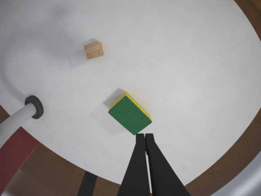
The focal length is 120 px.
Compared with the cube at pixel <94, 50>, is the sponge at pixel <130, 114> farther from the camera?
yes
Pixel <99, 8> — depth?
Looks like 24.8 centimetres.
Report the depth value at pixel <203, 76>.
30.5 centimetres or so.
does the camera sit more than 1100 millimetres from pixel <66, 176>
yes
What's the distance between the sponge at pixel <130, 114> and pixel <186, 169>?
About 41.7 centimetres, straight-line.
